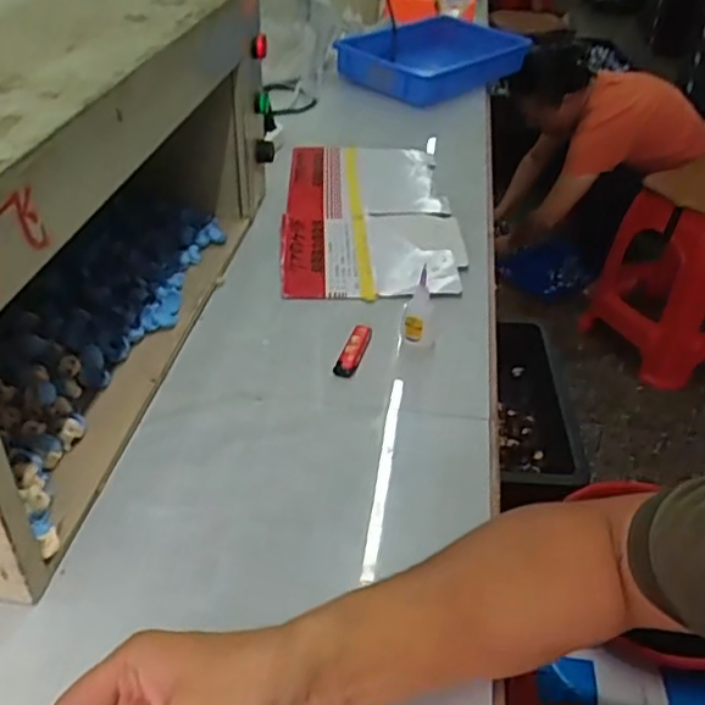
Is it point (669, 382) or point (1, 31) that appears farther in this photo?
point (669, 382)

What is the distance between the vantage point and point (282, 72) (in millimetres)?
1350

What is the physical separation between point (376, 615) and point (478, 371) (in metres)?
0.352

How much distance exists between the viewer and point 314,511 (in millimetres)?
582

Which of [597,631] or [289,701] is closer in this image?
[289,701]

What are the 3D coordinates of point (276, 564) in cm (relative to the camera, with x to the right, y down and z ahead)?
(-5.7, 15.7, 54.2)

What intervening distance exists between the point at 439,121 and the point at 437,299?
640 mm

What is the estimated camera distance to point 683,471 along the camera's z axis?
1600 millimetres

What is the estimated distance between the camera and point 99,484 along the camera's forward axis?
0.580 m

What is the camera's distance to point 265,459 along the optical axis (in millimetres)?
625

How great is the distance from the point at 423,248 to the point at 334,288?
133 mm

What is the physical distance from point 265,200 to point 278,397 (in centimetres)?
36.4

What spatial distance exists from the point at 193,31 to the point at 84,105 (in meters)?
0.213

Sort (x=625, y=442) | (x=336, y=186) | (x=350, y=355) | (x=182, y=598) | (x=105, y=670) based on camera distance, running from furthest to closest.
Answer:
(x=625, y=442) > (x=336, y=186) > (x=350, y=355) > (x=182, y=598) > (x=105, y=670)

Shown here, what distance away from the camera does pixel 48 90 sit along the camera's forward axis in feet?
1.653

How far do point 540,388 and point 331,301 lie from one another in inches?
27.16

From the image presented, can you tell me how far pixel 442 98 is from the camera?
1343 mm

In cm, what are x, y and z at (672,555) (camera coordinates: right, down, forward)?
(18.3, 11.6, 41.7)

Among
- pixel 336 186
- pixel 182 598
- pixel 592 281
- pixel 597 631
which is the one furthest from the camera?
pixel 592 281

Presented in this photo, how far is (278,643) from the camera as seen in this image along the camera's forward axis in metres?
0.377

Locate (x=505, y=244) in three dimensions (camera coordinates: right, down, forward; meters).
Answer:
(0.449, -0.317, 2.140)

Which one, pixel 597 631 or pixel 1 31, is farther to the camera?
pixel 1 31

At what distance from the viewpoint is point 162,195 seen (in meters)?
0.876
